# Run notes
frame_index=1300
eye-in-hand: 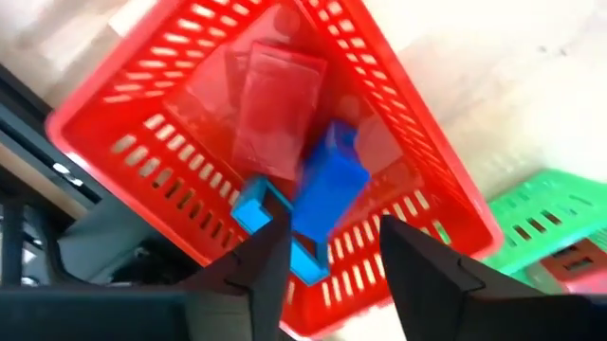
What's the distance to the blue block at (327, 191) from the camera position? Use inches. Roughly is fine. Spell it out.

Five inches

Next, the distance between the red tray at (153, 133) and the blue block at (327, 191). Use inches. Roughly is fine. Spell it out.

Four inches

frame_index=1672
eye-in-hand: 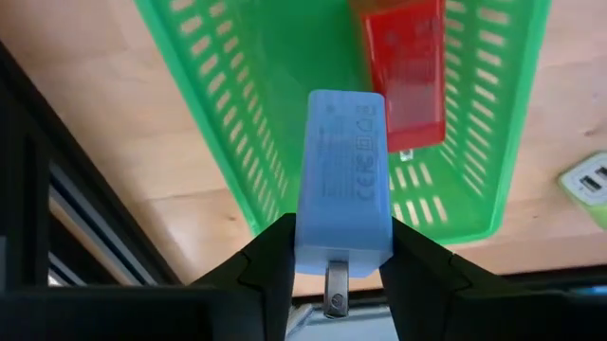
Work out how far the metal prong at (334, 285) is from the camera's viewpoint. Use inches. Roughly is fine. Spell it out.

Three inches

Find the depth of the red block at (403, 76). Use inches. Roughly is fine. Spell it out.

Four inches

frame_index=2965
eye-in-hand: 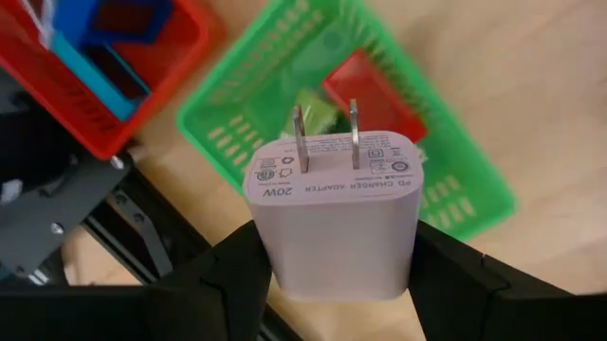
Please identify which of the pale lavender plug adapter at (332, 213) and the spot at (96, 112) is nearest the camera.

The pale lavender plug adapter at (332, 213)

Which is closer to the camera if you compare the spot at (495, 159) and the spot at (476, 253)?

The spot at (476, 253)

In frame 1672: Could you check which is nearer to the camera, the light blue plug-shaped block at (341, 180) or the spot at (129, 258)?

The light blue plug-shaped block at (341, 180)

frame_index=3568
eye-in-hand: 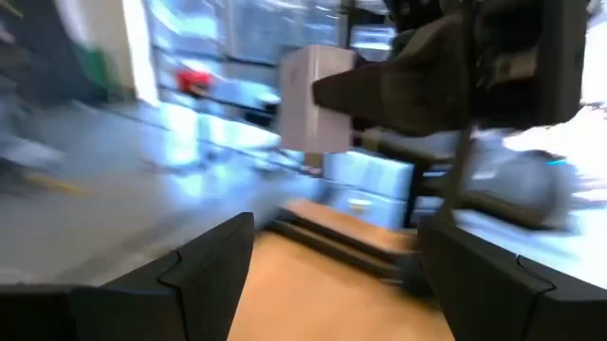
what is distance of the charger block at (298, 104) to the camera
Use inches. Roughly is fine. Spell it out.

Seven inches

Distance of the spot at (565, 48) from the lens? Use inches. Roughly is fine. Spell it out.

Five inches

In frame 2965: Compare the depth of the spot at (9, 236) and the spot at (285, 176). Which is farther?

The spot at (9, 236)

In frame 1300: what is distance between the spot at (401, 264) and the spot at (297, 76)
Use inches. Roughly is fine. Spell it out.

Four inches

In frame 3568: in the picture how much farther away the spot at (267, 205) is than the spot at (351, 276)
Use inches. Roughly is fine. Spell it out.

Seventy-seven inches

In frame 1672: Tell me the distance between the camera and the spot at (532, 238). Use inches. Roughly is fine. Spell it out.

Nine inches

